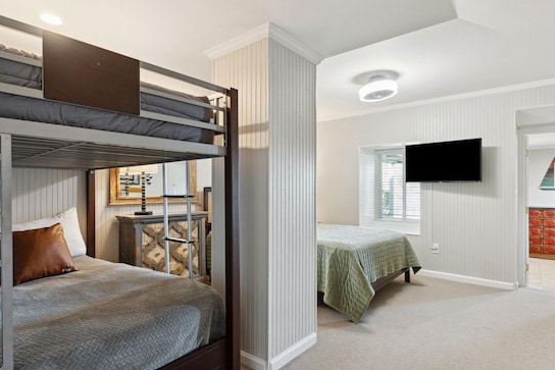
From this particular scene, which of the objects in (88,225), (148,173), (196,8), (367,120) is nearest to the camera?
(196,8)

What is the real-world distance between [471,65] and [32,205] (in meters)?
4.59

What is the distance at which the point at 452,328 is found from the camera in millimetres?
2934

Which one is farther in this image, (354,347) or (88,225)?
(88,225)

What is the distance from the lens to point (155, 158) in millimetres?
2467

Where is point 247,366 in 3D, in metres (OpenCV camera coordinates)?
(-0.22, 1.31, 2.37)

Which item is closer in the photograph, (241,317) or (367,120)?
(241,317)

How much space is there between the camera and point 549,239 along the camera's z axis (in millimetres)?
6324

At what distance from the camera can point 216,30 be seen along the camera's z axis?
2.44 meters

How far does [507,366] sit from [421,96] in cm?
337

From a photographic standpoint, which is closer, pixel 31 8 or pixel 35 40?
pixel 31 8

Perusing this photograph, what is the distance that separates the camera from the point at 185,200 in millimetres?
4627

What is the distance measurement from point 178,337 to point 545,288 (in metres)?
4.72

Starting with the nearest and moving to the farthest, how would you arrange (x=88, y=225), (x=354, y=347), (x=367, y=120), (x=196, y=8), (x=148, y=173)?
1. (x=196, y=8)
2. (x=354, y=347)
3. (x=88, y=225)
4. (x=148, y=173)
5. (x=367, y=120)

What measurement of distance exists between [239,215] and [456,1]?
1.97m

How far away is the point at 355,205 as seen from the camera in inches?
216

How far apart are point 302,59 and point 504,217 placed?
10.9 feet

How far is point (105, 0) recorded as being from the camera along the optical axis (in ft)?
7.01

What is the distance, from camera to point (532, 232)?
6.50 metres

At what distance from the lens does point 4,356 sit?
1.18 meters

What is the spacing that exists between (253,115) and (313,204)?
35.3 inches

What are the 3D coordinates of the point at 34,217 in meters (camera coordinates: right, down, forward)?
(-2.36, 0.32, 3.29)

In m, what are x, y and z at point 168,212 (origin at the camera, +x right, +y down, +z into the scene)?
(-1.45, 0.37, 4.46)
